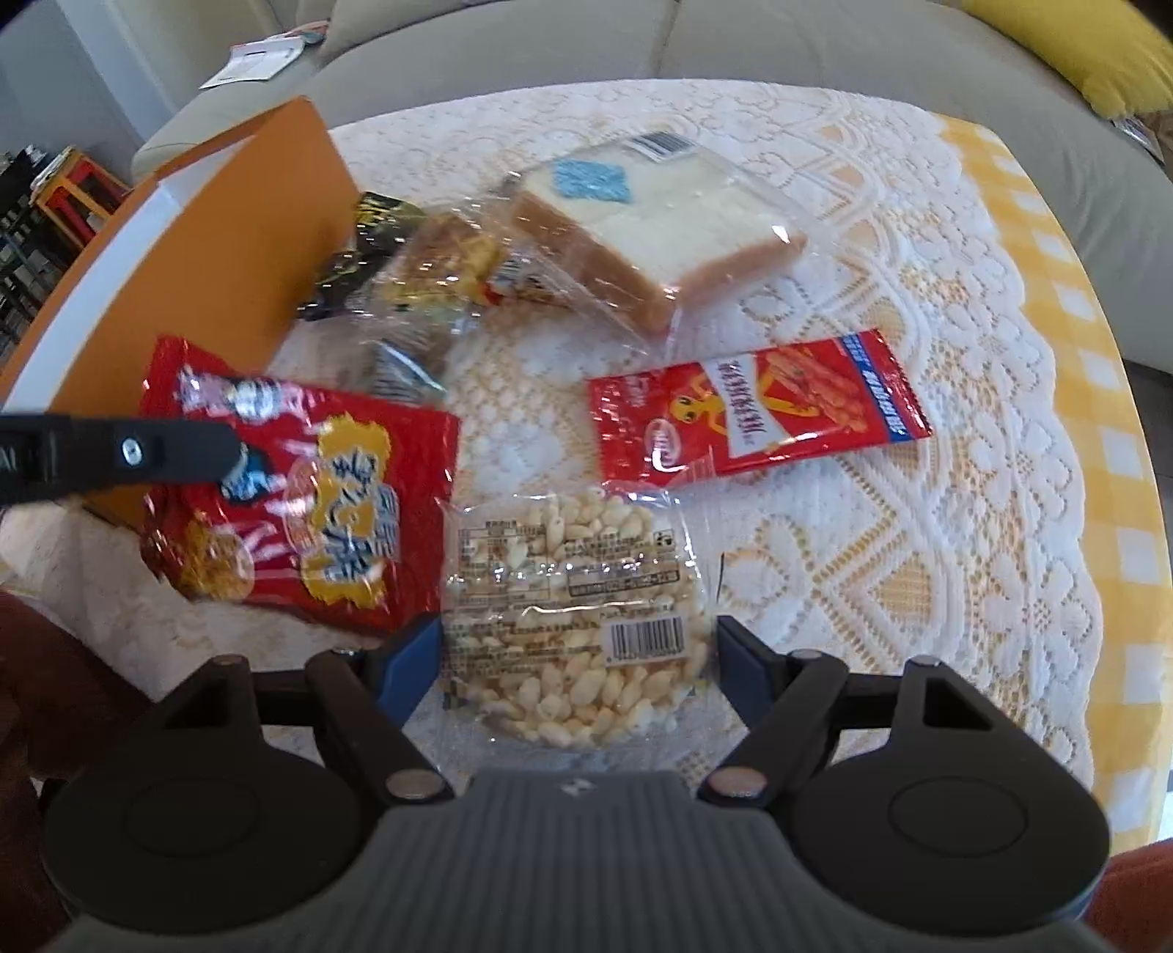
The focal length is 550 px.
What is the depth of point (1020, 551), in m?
0.174
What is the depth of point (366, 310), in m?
0.265
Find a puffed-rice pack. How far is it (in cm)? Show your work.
Pixel: (576, 614)
Edges: (442, 617), (710, 617)
Span in the image = 710 - 442 = 268 px
True span ≈ 6.4 cm
Distance from the camera = focal length * true span / span in the image = 550 * 6.4 / 268 = 13.1 cm
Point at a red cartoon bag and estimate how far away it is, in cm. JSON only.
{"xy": [321, 506], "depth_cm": 16.6}
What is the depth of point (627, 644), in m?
0.125
